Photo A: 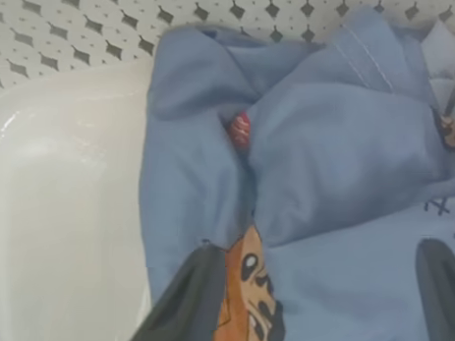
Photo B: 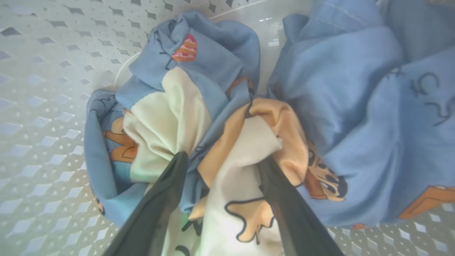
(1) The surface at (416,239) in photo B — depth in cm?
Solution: 10.7 cm.
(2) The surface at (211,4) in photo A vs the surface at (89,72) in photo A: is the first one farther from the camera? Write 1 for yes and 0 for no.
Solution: 0
